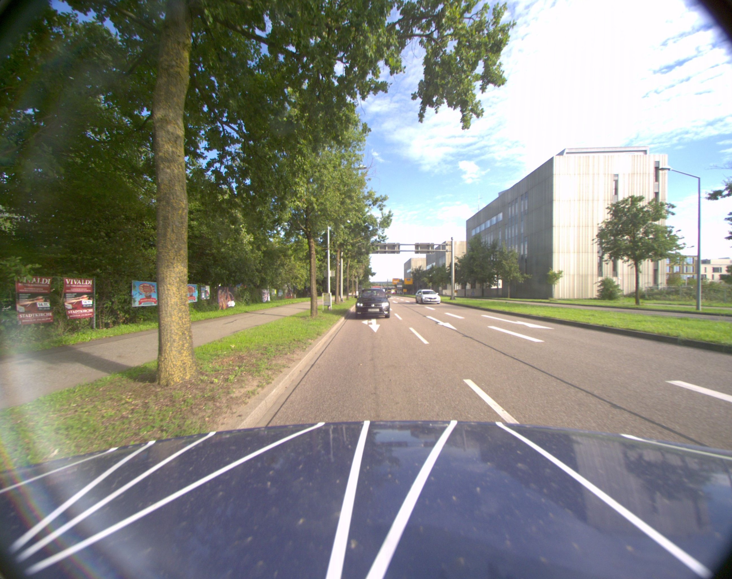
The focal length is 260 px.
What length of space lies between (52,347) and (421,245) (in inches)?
1062

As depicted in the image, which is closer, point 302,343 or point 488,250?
point 302,343

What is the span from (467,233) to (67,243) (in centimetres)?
8394

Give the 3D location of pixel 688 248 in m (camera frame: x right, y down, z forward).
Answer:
(25.44, -3.45, 20.37)

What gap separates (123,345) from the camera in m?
7.12

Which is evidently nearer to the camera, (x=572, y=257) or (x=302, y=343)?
(x=302, y=343)

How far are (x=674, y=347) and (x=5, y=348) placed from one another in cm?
1593

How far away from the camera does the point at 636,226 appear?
21133 millimetres

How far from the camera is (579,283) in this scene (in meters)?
42.0

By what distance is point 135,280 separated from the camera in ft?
33.6

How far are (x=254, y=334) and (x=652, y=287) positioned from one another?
5975 centimetres

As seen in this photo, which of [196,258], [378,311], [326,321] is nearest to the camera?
[326,321]

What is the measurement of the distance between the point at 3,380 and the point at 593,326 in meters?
15.0

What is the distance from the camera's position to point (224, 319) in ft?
42.9

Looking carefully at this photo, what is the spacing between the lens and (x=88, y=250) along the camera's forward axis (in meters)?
8.74

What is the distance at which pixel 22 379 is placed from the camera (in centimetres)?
453

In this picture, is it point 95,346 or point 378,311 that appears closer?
point 95,346

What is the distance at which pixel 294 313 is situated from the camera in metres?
16.6

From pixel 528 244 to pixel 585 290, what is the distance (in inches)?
482

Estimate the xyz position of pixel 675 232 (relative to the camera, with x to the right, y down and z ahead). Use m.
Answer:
(25.46, -4.95, 21.21)

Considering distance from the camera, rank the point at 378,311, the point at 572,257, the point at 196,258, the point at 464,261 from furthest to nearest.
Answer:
the point at 464,261
the point at 572,257
the point at 196,258
the point at 378,311

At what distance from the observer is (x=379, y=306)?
13956 millimetres

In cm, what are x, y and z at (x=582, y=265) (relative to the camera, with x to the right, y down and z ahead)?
(3512, -446, 4192)
